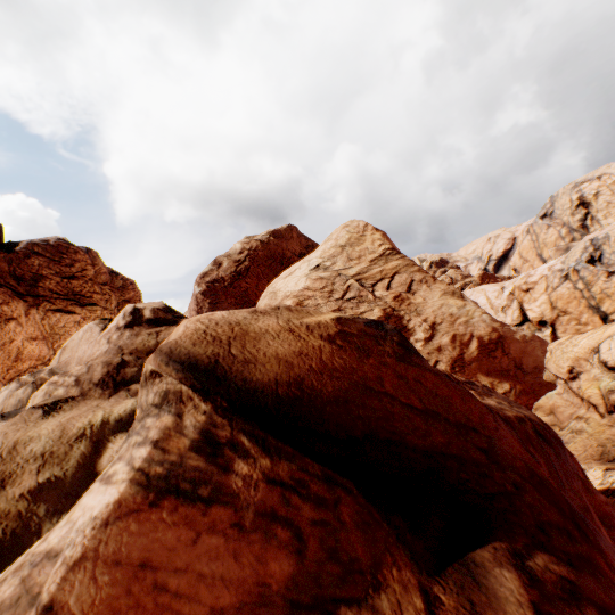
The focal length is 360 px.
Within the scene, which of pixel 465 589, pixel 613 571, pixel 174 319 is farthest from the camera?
pixel 174 319

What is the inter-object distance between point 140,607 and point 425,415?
167 inches

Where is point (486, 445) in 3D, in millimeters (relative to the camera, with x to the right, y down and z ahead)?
(2794, 2174, 5659)

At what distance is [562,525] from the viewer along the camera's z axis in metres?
5.04

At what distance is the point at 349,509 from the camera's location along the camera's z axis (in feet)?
14.3

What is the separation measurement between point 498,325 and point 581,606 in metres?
29.9

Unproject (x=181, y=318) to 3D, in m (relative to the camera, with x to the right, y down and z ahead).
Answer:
(-3.49, 0.32, 9.99)

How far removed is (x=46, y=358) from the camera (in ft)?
80.8

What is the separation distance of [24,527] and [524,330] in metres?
35.1

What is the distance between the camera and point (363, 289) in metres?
35.1

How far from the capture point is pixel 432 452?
520 cm

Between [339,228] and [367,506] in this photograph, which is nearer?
[367,506]

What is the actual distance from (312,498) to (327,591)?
3.06 feet

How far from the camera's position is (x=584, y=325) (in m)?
44.4

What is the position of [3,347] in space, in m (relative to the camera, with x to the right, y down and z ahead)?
(-19.03, 2.57, 22.17)

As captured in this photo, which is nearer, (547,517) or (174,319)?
(547,517)

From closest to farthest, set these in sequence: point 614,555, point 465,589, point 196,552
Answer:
point 196,552 < point 465,589 < point 614,555

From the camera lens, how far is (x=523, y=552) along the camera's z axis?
4.39m

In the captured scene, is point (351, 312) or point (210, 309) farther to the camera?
point (210, 309)

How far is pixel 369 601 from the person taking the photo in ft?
12.3

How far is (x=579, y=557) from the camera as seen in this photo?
4.77 meters

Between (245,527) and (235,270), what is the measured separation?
54.3m

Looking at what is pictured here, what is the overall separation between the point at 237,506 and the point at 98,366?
17.7ft
